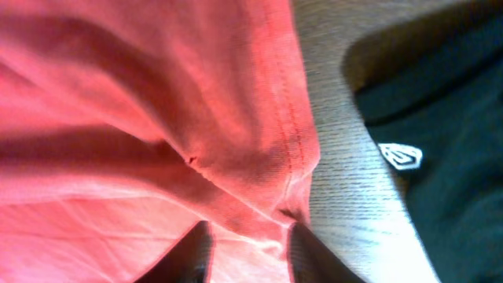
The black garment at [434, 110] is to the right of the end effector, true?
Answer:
Yes.
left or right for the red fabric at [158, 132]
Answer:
Left.
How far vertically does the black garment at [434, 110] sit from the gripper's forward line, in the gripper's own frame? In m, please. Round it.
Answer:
0.04 meters up.
